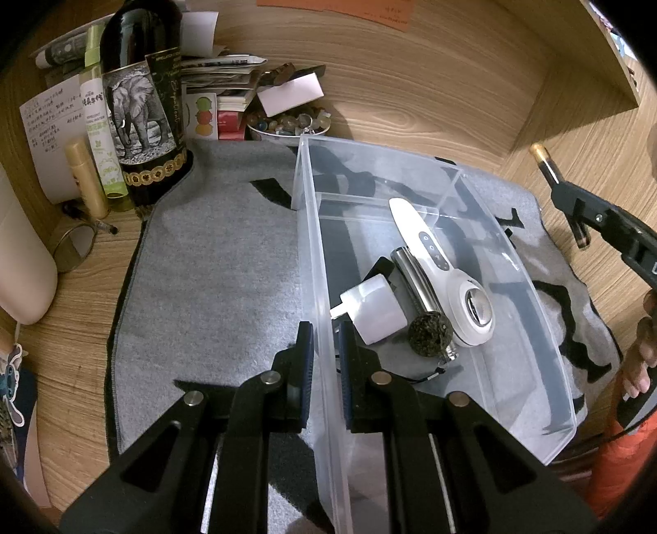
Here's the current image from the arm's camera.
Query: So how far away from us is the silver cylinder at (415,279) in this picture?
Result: 19.2 centimetres
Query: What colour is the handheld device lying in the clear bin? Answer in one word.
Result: White
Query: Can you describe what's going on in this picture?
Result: A clear plastic bin holding a few small items, including a white handheld device and a metal tube, sits on a grey mat on a wooden surface. Black gripper jaws reach in from the bottom, and another gripper tool comes in from the right near a dark, gold-tipped cylinder. A dark bottle, papers and other clutter are gathered at the upper left.
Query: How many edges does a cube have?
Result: A cube has twelve edges.
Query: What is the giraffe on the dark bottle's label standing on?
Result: It's an elephant, not a giraffe.
